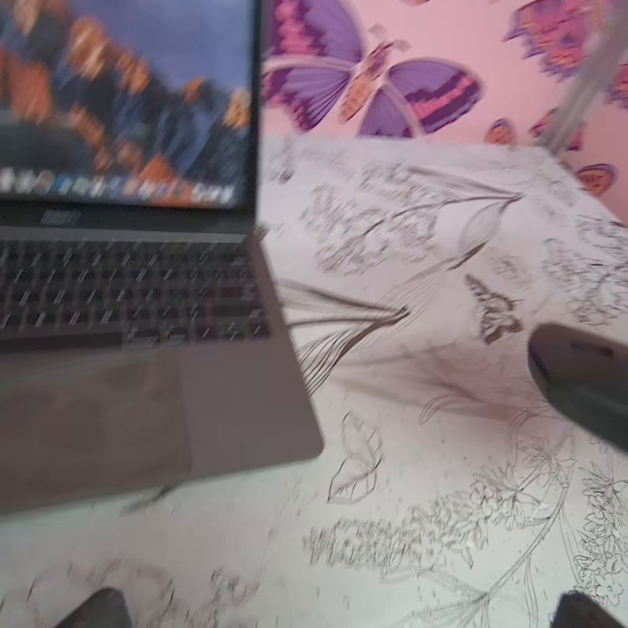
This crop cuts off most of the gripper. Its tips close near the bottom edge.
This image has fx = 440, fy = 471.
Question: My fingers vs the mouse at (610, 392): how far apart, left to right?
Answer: Something like 107 millimetres right.

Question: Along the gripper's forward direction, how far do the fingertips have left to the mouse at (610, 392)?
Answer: Around 90 millimetres to go.

